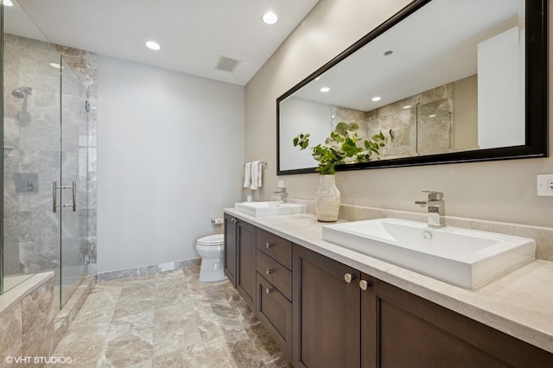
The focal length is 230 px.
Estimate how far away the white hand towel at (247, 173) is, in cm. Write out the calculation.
Opposite edges: (249, 162), (246, 188)
Real size ≈ 33.1 cm
Size in pixels = √((249 - 246)² + (188 - 162)²) = 26 px
Distance = focal length × real size / size in pixels = 230 × 33.1 / 26 = 292.8 cm
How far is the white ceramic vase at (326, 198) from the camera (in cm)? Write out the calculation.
Opposite edges: (329, 174), (327, 222)
Real size ≈ 31.5 cm
Size in pixels = √((329 - 327)² + (222 - 174)²) = 48 px
Distance = focal length × real size / size in pixels = 230 × 31.5 / 48 = 150.9 cm
